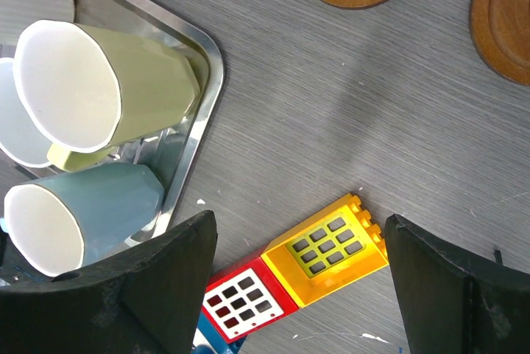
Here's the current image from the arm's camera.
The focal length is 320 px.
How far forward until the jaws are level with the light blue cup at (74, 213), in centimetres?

5.4

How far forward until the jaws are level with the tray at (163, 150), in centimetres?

15.8

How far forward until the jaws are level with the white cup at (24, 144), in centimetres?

12.4

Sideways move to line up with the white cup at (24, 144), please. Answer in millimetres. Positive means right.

-247

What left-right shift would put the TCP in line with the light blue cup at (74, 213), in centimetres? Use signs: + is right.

-17.4

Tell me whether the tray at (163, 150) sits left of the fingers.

Yes

